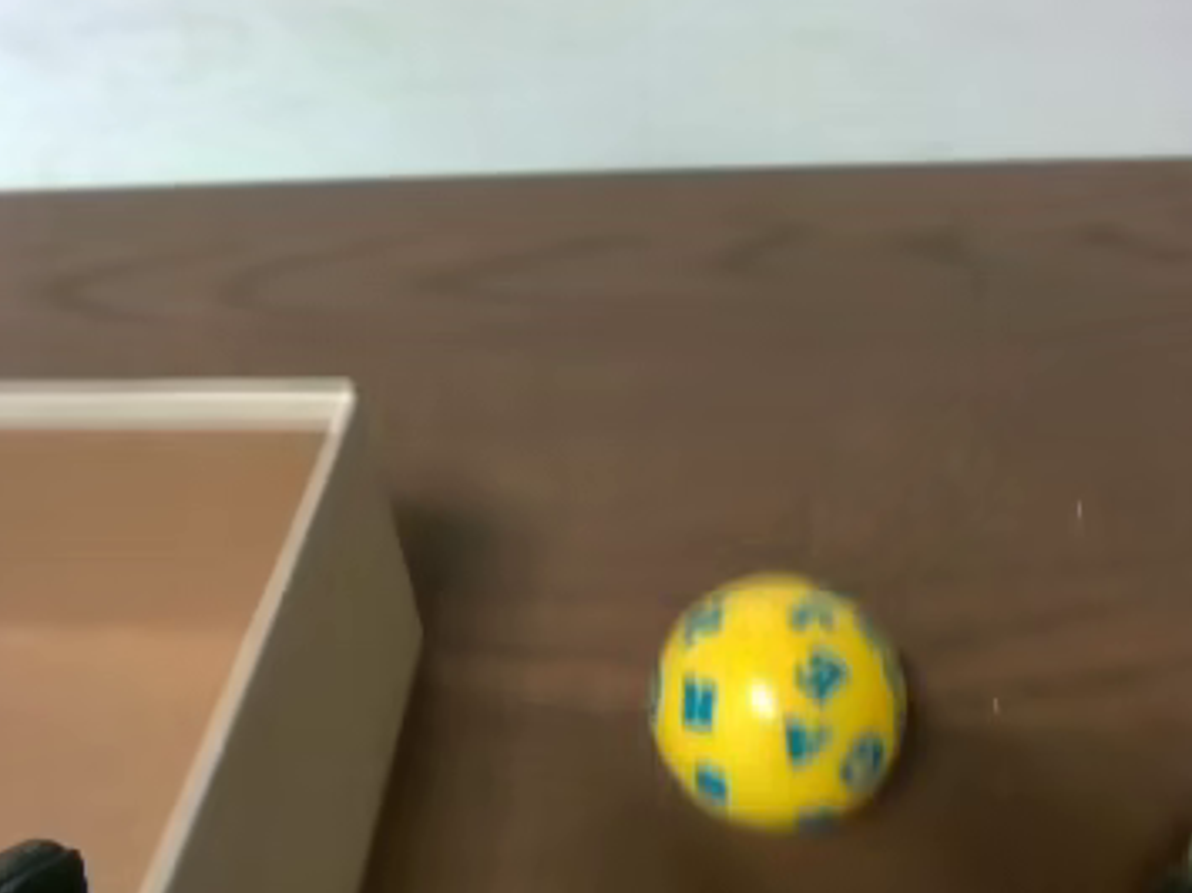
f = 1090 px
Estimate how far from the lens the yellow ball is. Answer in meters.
~0.259 metres.

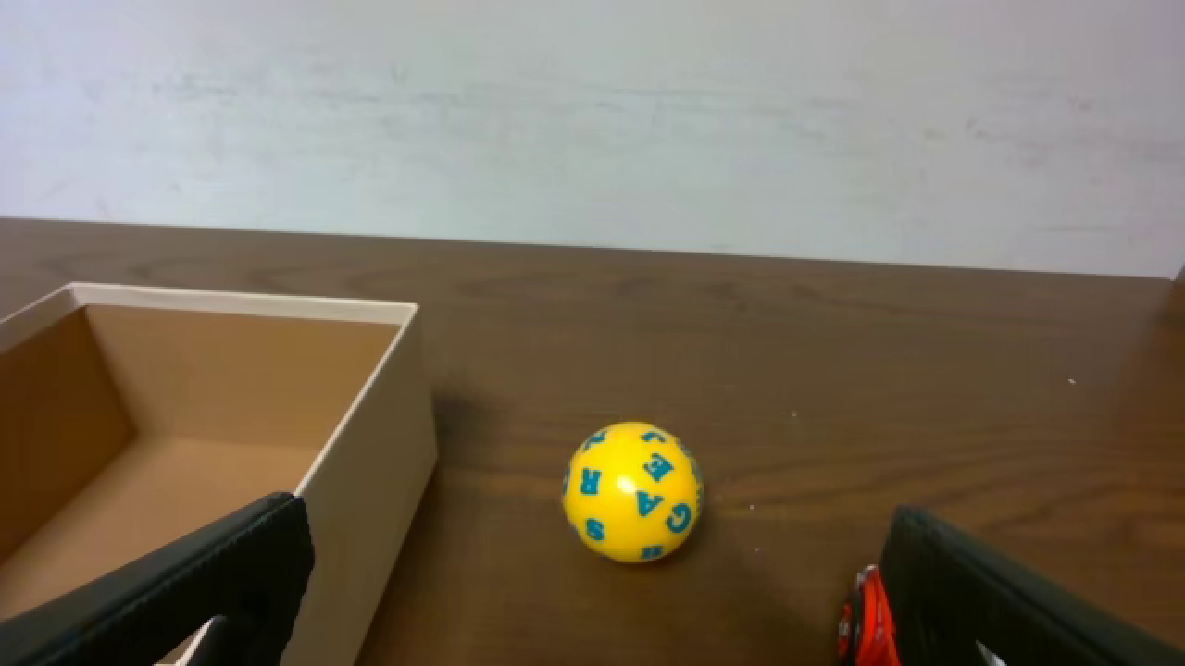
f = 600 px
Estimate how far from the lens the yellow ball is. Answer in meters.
~0.258 metres.

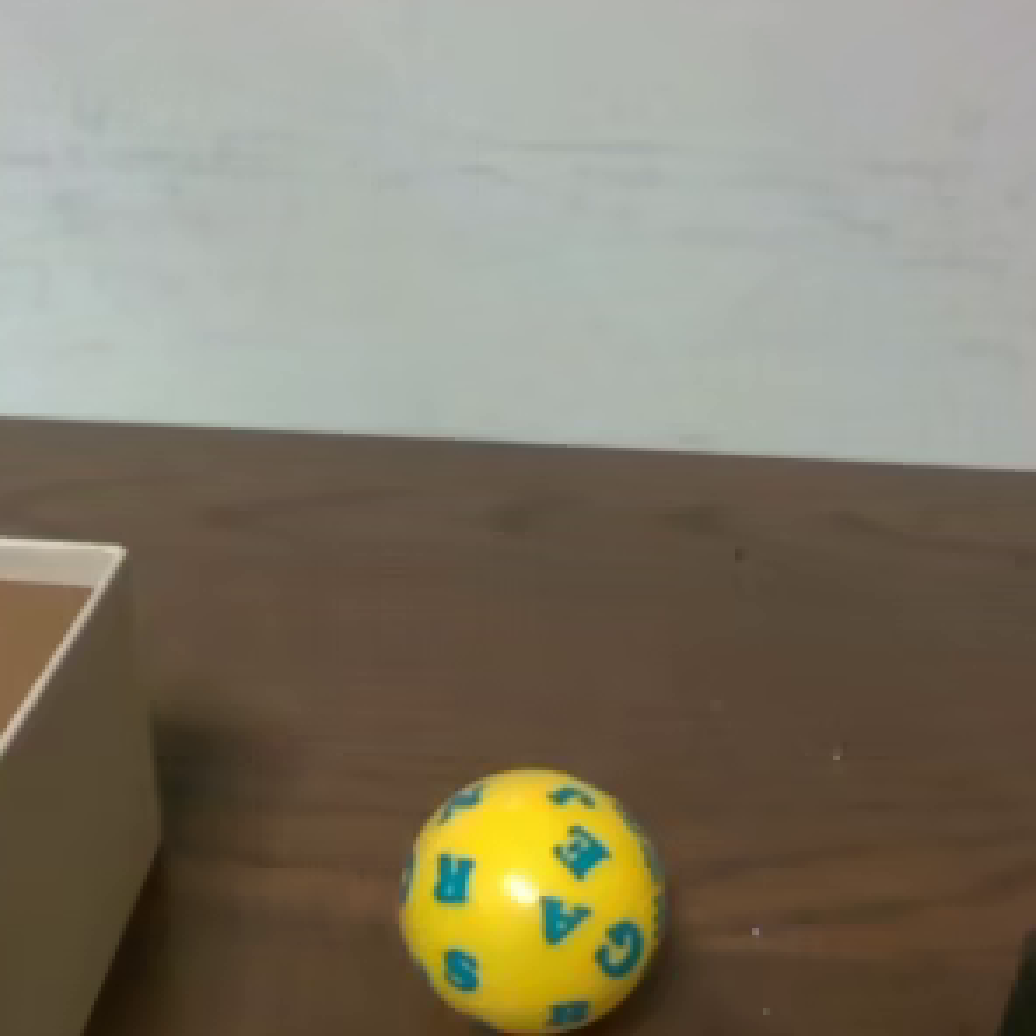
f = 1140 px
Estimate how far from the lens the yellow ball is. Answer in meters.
~0.258 metres.

